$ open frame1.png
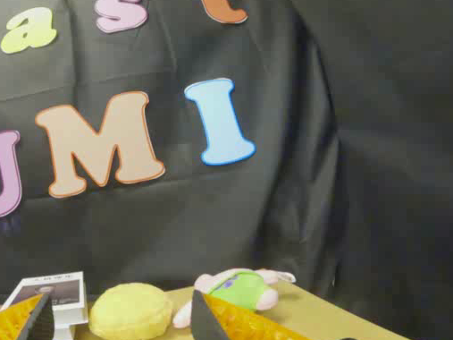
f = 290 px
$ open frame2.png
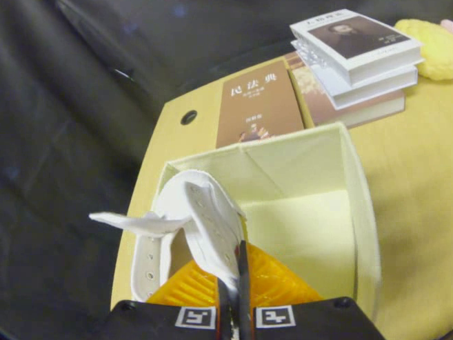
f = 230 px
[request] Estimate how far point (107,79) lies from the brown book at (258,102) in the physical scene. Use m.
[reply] 0.647 m.
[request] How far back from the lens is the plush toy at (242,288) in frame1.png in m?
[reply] 0.473 m.
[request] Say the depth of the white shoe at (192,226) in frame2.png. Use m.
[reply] 0.120 m.
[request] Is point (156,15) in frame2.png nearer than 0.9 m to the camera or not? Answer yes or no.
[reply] Yes.
